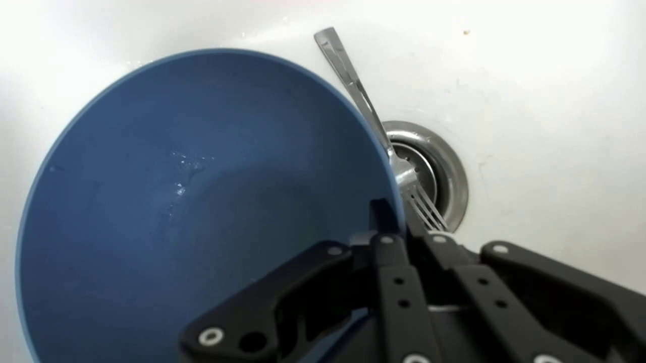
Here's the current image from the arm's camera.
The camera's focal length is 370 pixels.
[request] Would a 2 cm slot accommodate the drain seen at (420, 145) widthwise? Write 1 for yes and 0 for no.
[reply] 0
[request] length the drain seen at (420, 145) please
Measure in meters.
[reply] 0.090
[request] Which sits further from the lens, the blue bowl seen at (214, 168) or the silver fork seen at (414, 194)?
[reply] silver fork
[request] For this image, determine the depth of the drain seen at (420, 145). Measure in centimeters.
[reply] 31.9
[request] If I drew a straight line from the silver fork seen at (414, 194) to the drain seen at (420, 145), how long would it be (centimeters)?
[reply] 4.4
